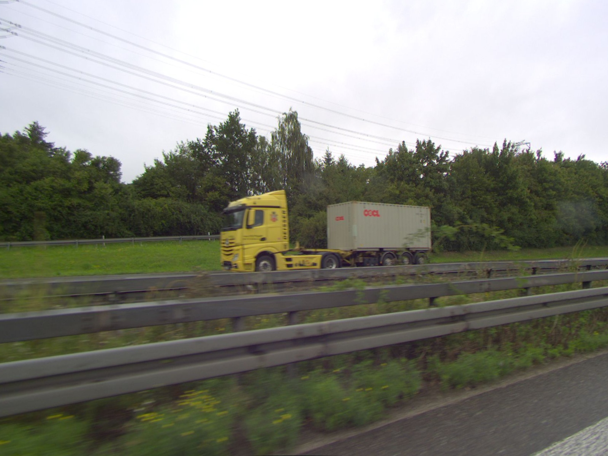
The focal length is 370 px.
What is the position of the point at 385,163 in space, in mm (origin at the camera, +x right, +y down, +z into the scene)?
(10027, -7600, 46521)

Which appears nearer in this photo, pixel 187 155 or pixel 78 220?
pixel 78 220

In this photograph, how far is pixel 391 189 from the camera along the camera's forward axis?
39325mm

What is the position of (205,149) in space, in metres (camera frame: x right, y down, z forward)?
(-13.45, -10.23, 50.58)

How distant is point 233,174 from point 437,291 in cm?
4504

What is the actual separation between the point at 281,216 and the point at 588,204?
58.7 meters

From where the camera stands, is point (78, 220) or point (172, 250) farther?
point (78, 220)

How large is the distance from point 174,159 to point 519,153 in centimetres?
4994

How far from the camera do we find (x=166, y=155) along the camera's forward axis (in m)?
46.7

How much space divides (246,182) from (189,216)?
533 inches

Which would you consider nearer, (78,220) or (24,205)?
(24,205)

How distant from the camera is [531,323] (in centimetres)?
555

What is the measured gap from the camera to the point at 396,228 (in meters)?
21.7

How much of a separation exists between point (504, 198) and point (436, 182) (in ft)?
37.9

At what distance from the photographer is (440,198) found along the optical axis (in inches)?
1612

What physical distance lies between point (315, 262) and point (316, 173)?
138 ft

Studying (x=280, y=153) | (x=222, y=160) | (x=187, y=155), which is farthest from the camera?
(x=280, y=153)

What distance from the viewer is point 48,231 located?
116ft

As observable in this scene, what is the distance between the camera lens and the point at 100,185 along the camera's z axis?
126ft

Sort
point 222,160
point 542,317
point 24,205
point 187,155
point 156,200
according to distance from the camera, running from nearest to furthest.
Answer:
point 542,317
point 24,205
point 156,200
point 187,155
point 222,160

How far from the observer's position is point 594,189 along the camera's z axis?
61.0 metres

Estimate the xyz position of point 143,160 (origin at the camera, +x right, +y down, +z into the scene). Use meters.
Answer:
(-21.05, -8.49, 48.47)

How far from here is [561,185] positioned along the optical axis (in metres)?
53.6
